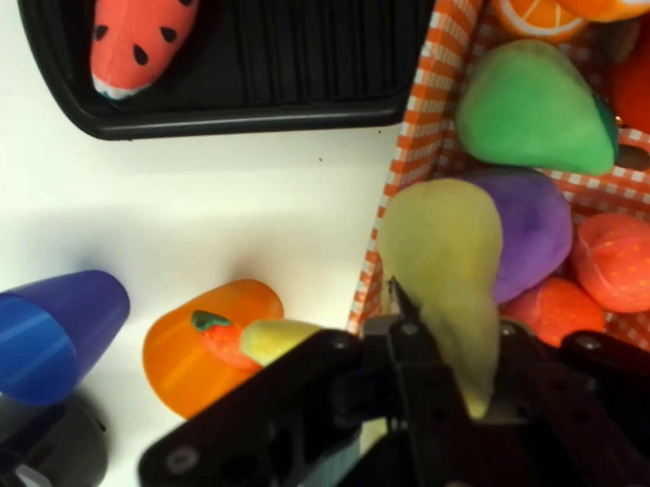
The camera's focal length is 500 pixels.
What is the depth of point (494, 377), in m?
0.114
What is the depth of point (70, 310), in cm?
31.5
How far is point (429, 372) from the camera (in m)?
0.101
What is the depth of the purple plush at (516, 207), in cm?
25.4
